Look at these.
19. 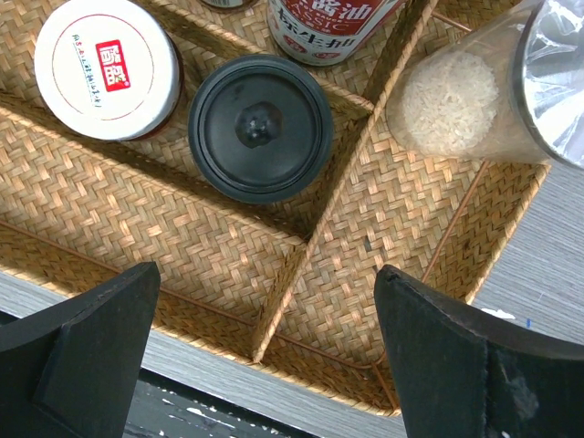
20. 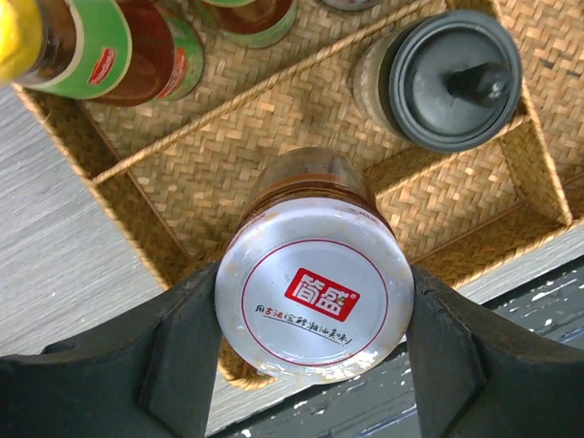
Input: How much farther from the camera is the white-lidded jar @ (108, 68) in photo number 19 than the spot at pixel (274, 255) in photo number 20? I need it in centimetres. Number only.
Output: 4.9
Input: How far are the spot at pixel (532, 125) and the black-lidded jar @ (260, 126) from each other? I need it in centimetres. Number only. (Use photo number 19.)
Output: 8.6
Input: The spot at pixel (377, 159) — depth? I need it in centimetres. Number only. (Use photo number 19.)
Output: 28.0
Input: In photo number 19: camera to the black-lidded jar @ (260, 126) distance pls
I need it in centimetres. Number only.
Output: 12.6
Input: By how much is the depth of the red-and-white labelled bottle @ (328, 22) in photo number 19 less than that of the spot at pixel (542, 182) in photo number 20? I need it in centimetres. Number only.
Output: 9.7
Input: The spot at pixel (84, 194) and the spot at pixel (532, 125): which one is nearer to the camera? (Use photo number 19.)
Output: spot at pixel (532, 125)
